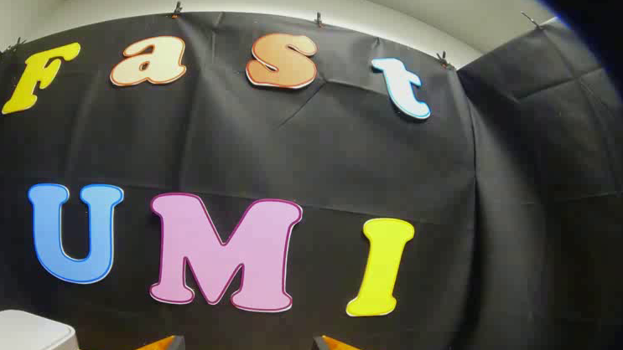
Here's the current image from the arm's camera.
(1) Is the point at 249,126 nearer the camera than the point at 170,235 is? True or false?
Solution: False.
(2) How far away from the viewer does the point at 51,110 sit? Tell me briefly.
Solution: The camera is 48.0 centimetres from the point at 51,110.
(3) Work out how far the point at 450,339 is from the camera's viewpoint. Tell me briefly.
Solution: Looks like 67.8 centimetres.
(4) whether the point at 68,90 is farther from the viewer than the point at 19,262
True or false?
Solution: True.
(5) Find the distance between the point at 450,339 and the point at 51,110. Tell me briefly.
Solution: Around 151.9 centimetres.
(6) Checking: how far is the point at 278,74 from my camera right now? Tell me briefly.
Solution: Roughly 73.0 centimetres from the viewpoint.
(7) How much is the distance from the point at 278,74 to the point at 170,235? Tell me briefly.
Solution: About 57.4 centimetres apart.
